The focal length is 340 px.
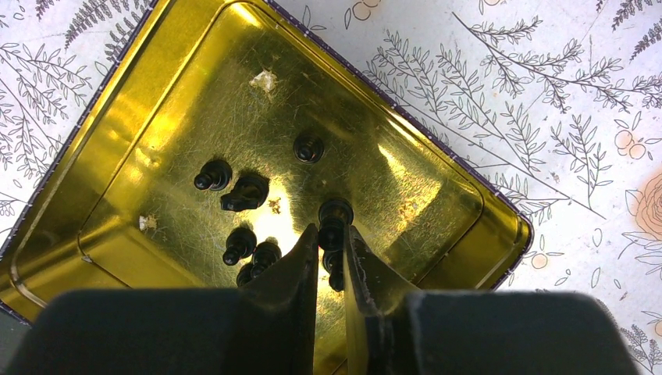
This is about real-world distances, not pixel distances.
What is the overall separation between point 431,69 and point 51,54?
19.7cm

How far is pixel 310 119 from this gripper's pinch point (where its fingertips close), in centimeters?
6.2

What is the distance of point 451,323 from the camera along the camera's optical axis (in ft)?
0.103

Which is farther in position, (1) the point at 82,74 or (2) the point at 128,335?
(1) the point at 82,74

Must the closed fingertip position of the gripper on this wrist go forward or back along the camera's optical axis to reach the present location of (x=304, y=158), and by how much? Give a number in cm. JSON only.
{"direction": "forward", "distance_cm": 2.0}

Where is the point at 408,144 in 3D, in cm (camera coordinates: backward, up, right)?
(-17.5, 2.4, 3.9)

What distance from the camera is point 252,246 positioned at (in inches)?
7.34

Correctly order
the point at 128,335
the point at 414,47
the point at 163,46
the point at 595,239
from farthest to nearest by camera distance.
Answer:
the point at 595,239
the point at 414,47
the point at 163,46
the point at 128,335

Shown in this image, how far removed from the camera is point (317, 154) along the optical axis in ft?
0.563

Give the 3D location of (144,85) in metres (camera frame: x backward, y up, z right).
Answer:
(-0.148, 0.047, -0.084)

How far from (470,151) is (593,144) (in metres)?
0.065

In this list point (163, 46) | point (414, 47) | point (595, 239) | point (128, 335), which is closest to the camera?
point (128, 335)

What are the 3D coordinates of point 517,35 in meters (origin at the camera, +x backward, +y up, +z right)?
(-0.166, 0.078, 0.091)

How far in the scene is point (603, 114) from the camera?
17.4cm

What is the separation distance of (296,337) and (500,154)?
0.159m

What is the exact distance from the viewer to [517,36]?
16.6cm

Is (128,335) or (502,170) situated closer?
(128,335)

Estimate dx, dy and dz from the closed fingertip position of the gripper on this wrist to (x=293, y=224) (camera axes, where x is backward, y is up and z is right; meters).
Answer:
(-0.037, 0.000, -0.021)

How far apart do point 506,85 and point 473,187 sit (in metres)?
0.055

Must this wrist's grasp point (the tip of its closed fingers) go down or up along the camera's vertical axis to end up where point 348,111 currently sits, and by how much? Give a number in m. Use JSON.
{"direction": "up", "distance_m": 0.059}

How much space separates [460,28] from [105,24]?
7.03 inches

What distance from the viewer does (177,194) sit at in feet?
0.603

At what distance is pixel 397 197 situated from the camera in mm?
182

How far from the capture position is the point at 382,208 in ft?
0.601

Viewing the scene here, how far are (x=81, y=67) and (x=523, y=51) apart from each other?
227mm

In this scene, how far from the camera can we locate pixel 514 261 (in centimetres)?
13.5

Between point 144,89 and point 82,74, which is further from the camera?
point 82,74
